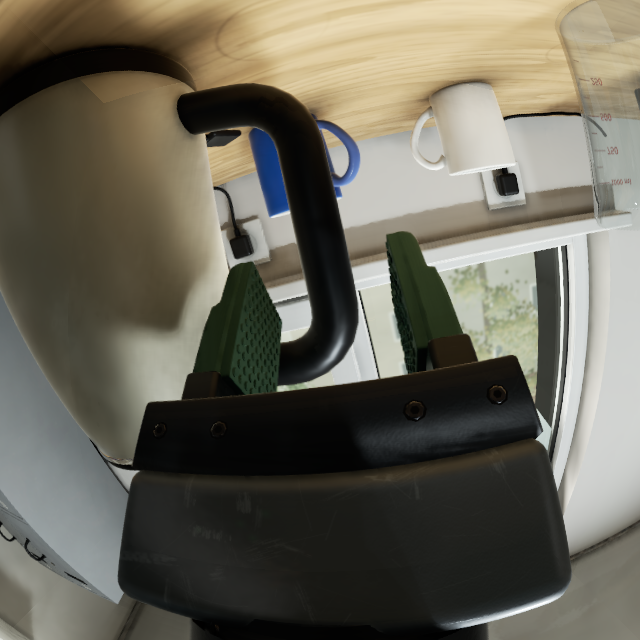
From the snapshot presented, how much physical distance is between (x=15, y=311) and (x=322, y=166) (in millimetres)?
160

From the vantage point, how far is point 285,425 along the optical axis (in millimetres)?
65

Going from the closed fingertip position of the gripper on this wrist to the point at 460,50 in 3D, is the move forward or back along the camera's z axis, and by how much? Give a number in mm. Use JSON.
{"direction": "forward", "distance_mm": 38}

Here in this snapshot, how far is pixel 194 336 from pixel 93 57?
140 millimetres

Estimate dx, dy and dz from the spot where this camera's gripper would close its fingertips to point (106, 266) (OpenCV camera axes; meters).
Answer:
(-0.088, -0.006, -0.024)

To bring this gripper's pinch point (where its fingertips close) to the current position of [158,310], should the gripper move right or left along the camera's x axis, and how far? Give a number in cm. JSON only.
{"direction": "left", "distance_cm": 7.2}

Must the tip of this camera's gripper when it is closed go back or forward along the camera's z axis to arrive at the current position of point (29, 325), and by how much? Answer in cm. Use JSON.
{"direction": "back", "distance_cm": 2.7}

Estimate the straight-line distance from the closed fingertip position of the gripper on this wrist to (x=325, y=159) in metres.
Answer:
0.056

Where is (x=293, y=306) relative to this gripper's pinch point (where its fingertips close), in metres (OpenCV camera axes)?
(-0.060, -0.014, 0.554)

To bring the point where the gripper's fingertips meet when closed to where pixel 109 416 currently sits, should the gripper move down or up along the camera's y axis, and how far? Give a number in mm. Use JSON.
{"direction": "down", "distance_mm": 61}

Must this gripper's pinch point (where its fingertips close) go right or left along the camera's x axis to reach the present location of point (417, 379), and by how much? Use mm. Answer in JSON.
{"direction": "right", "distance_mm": 17}

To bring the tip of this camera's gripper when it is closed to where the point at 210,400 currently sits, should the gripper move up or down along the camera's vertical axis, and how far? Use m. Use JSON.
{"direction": "down", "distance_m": 0.035}

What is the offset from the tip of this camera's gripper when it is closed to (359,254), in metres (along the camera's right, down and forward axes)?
(0.068, -0.103, 0.440)

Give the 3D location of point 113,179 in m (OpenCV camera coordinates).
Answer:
(-0.082, -0.056, 0.101)

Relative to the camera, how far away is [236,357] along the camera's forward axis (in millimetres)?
94

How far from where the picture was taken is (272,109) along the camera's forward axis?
0.119 meters

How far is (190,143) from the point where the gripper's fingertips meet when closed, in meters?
0.099

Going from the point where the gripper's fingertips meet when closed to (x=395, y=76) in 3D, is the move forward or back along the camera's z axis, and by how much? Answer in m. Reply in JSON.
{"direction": "forward", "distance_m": 0.087}

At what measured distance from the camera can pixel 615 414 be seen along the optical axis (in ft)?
2.049

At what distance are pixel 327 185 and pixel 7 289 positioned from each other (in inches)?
6.23
